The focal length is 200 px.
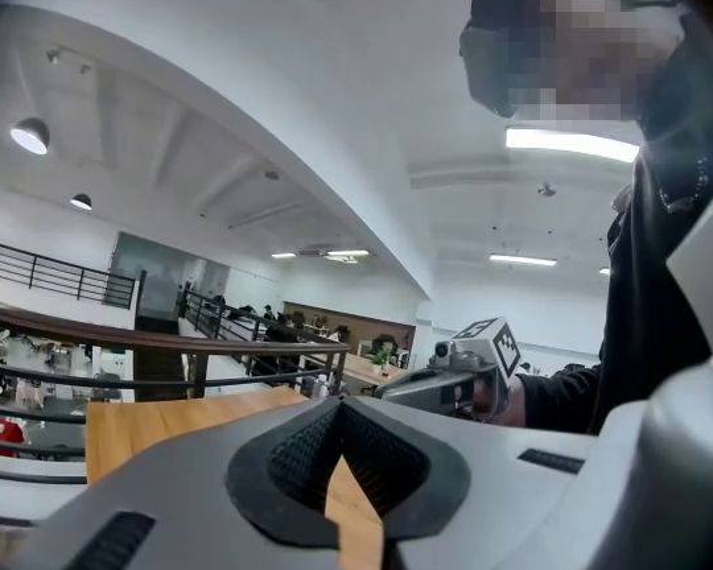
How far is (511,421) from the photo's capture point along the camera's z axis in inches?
8.08

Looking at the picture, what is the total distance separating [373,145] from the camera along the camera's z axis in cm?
153.8

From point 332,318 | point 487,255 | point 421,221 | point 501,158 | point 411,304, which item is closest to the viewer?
point 501,158

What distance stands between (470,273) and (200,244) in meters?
5.995

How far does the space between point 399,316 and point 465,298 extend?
4.515 feet

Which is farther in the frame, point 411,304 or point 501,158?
point 411,304

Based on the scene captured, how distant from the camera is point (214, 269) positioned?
14.838 ft

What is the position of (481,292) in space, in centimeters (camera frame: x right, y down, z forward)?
(234.5, 10.7, 345.9)

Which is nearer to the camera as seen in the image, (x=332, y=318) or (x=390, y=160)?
(x=390, y=160)

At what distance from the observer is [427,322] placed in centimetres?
377.6

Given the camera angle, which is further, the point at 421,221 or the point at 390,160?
the point at 421,221

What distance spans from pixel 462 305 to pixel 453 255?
0.990m

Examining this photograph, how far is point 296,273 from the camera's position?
18.508 feet

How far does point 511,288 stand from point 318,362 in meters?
3.625

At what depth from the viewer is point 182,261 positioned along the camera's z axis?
3843 mm

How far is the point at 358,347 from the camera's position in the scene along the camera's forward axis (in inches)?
173.47

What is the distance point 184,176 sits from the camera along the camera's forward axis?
276.0cm

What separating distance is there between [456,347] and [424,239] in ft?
9.994

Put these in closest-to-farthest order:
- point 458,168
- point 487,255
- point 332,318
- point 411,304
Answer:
point 458,168
point 487,255
point 411,304
point 332,318

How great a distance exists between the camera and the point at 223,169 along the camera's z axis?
265.4 cm

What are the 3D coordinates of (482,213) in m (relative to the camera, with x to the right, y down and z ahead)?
(1.737, -1.010, 2.481)

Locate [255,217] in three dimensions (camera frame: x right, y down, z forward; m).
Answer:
(-2.148, -1.499, 3.924)

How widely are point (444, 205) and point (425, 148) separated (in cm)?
92.2
